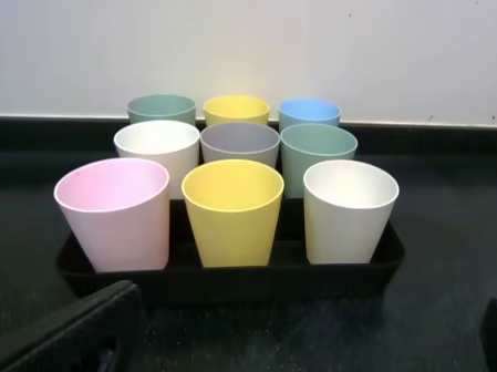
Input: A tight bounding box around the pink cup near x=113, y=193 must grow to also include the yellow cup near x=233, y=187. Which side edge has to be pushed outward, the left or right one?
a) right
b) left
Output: a) right
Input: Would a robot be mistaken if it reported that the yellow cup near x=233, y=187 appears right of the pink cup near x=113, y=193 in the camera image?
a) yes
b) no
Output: b) no
